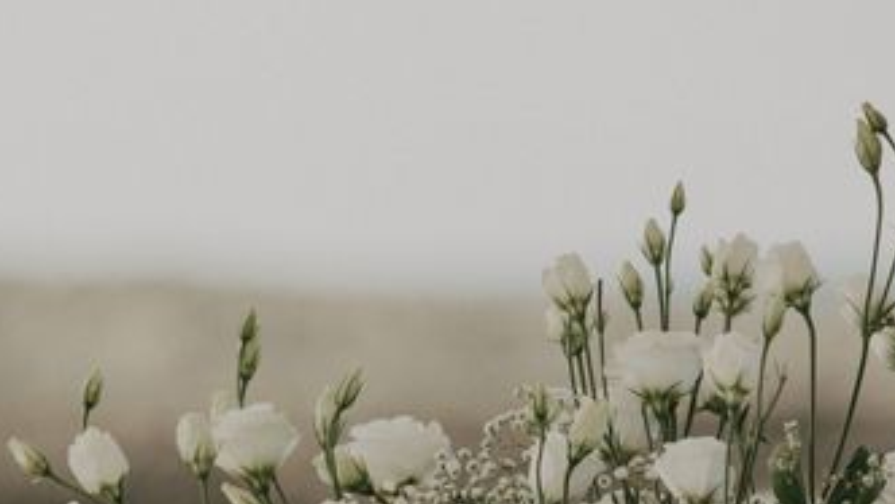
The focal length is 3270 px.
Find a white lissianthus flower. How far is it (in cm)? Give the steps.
Location: (394, 451)
Endpoints: (346, 454), (451, 446)
Size in pixels = √((451 − 346)² + (454 − 446)²) = 105 px
True size ≈ 4.9 cm
Depth = focal length × true size / size in pixels = 3270 × 4.9 / 105 = 152.6 cm
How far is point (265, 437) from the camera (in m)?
1.54
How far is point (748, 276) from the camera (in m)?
1.60
